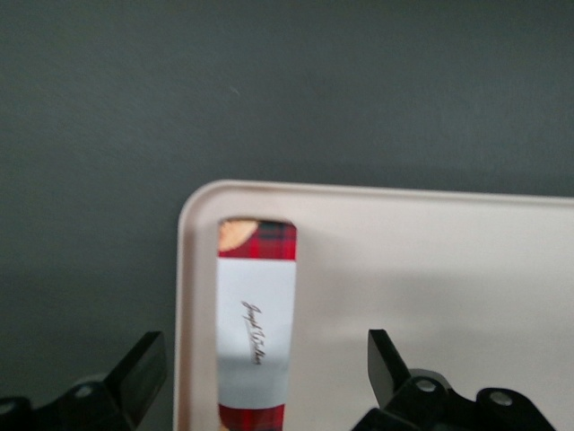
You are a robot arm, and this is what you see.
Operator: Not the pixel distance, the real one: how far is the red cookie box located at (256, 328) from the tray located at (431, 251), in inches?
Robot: 5.7
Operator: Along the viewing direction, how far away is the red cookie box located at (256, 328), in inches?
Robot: 7.3
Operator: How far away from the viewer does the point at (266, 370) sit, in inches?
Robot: 7.4
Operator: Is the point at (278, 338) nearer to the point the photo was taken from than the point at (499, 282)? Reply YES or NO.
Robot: YES
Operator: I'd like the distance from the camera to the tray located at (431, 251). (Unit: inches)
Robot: 10.1
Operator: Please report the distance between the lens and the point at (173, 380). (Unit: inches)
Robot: 9.8
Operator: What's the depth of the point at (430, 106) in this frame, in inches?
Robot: 9.9
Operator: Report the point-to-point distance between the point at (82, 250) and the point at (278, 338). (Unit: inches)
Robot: 5.9
